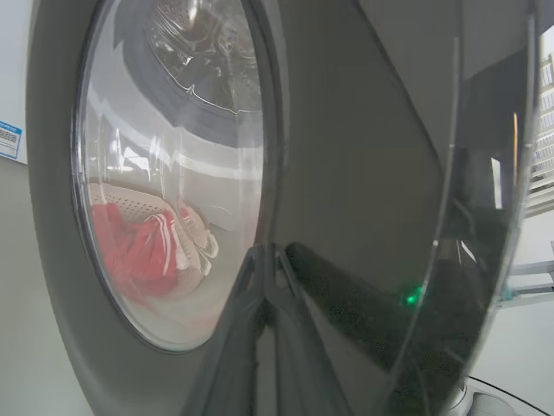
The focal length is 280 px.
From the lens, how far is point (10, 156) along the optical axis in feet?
1.634

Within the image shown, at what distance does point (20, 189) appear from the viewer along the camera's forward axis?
0.498 metres

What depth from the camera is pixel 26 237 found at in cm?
48.3

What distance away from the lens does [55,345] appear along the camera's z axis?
18.13 inches

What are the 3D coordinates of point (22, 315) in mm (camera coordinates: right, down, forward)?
(-416, 176, 442)

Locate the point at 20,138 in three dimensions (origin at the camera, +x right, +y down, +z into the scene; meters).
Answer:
(-0.438, -0.118, 0.457)

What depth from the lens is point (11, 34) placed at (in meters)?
0.290

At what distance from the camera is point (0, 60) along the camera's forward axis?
320mm

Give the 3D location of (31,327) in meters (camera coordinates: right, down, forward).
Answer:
(-0.402, 0.196, 0.445)

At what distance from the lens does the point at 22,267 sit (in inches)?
18.25

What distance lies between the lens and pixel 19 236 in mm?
475

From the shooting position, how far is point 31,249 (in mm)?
482
